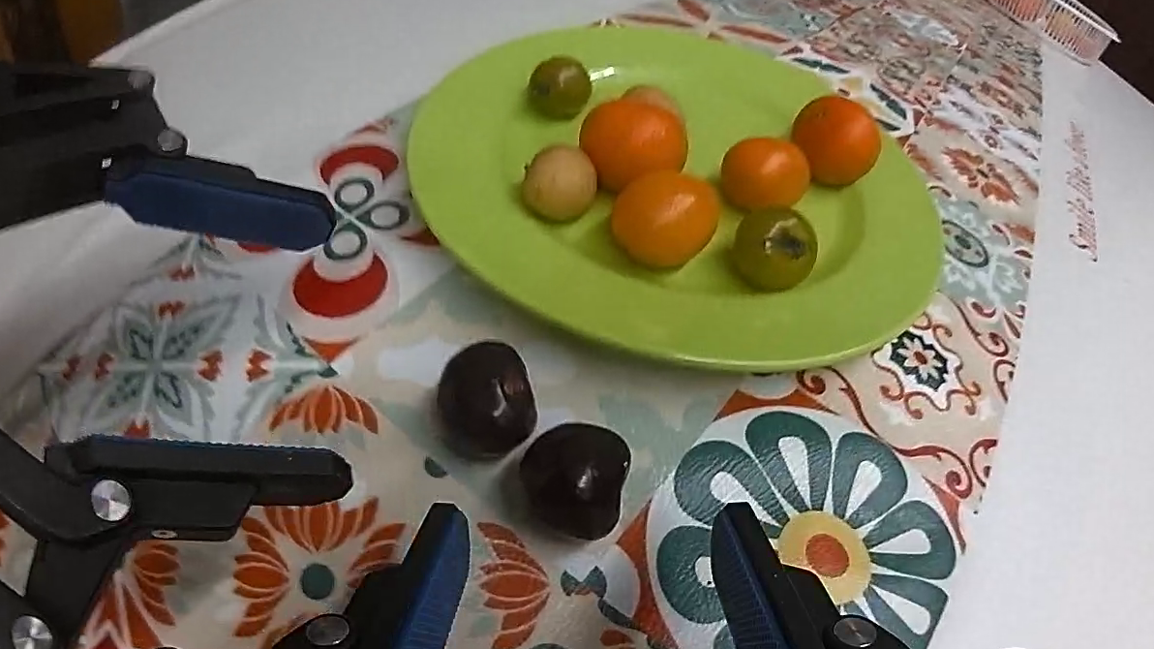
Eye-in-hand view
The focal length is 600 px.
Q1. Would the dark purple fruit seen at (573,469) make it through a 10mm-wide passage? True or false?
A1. False.

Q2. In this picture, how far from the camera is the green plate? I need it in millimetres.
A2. The depth is 225mm.

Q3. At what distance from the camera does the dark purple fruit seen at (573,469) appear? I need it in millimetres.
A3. Roughly 139mm.

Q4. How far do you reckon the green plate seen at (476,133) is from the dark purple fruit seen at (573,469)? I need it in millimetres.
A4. Best guess: 150mm.

